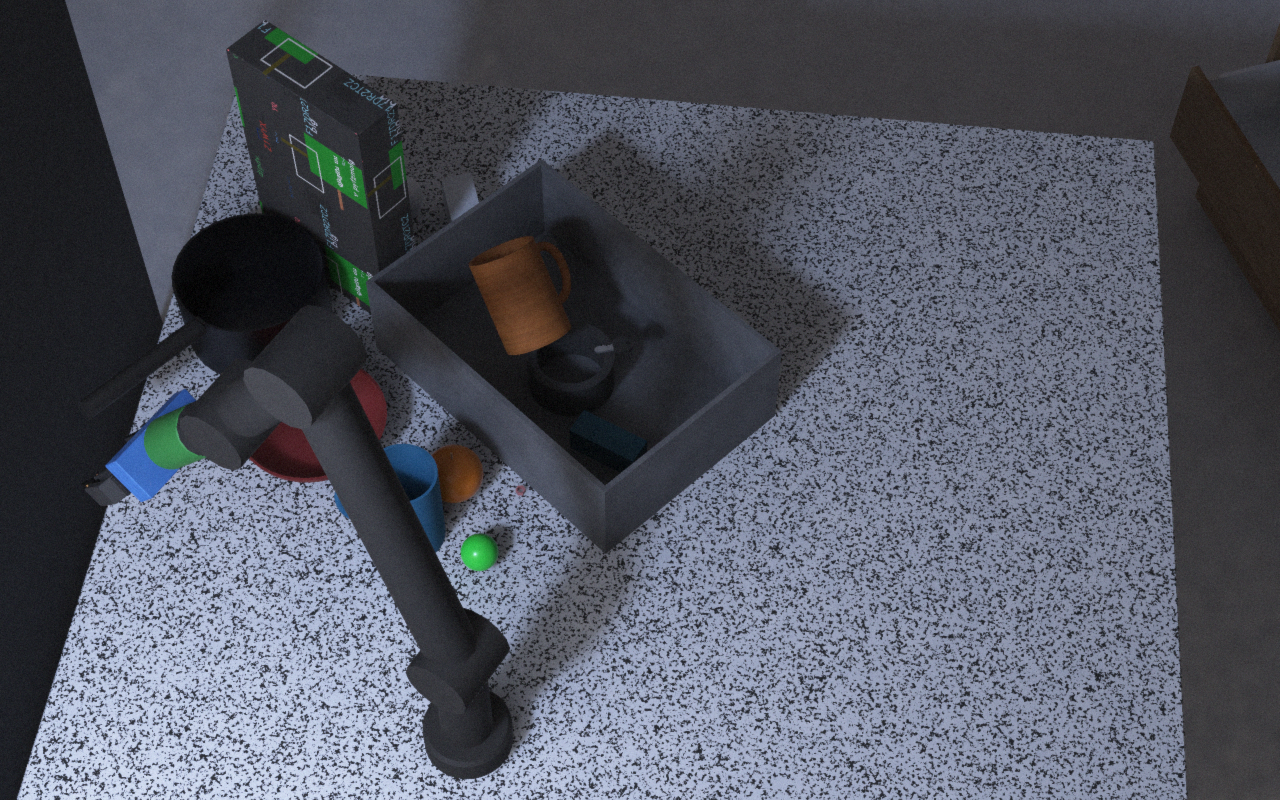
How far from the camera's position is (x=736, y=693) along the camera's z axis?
207.2 cm

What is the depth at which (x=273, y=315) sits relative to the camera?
7.696 feet

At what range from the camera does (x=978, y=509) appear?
220.3cm

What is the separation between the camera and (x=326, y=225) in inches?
89.52

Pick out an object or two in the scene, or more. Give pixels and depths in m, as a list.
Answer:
- ball (479, 552): 2.125 m

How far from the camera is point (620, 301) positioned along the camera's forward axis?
2.362 meters

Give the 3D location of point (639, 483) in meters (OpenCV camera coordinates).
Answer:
(-0.001, 0.087, 2.118)

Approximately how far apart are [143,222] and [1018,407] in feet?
5.146

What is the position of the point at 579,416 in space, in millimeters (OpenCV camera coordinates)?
(-66, 18, 2226)

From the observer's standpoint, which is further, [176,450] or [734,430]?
[734,430]

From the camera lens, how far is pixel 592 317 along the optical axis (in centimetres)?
234.8

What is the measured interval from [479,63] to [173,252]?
621 millimetres

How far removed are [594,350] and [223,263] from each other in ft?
1.467

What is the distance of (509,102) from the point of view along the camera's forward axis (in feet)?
8.361

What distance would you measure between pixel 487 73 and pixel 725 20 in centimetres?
42.4

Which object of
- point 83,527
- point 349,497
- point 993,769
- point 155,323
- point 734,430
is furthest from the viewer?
point 155,323

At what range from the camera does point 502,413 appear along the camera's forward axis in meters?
2.153

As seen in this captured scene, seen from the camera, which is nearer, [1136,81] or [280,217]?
[280,217]
